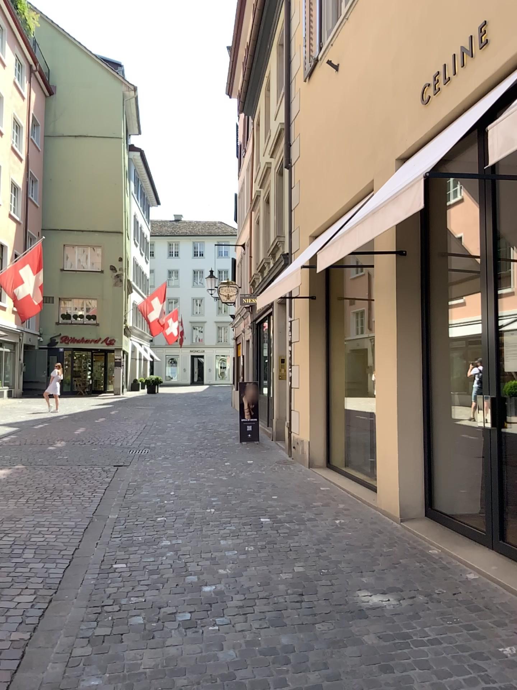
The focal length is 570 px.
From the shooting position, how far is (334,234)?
185 inches

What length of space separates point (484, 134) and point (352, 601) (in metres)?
2.80

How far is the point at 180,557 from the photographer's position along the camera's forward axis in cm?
445

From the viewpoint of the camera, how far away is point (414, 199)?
369 centimetres

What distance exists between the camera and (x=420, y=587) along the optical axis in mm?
3805

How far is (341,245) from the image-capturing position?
4.51 meters

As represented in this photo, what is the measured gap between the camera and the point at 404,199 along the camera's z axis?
368 cm

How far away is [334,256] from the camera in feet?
15.2

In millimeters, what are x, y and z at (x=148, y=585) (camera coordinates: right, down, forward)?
(-765, 1658, 3943)

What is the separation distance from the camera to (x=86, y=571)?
4.20 metres

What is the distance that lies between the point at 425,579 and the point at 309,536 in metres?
1.20

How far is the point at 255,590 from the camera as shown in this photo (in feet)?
12.5

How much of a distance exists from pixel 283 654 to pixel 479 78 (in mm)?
4019

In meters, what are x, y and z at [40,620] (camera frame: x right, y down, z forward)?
(-1.32, 1.66, 3.45)

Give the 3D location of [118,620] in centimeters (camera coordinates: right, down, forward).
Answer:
(-84, 165, 344)
